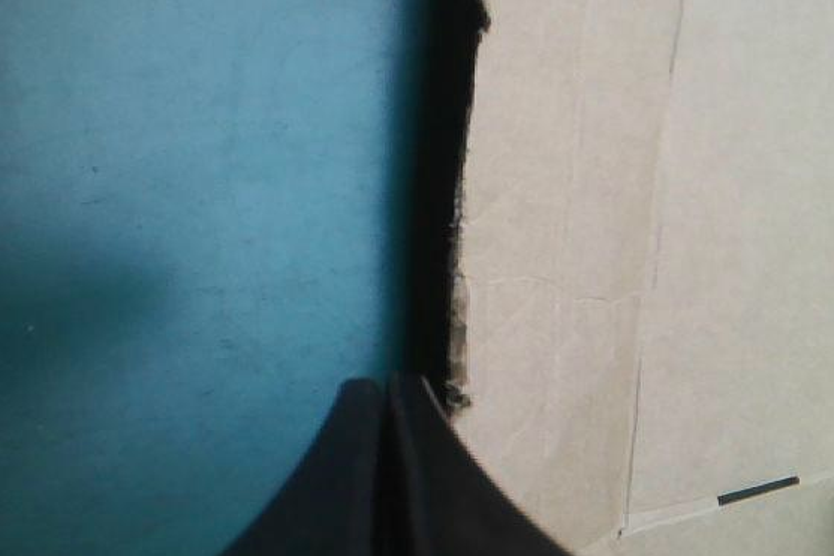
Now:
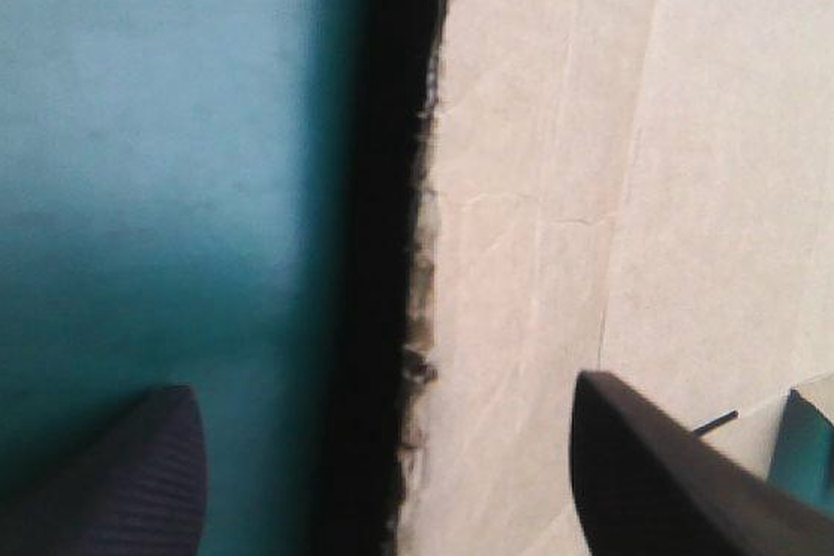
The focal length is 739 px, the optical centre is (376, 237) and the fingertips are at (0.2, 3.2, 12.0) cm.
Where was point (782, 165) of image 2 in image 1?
[825, 252]
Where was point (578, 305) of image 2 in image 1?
[602, 364]
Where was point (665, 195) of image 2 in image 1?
[693, 279]
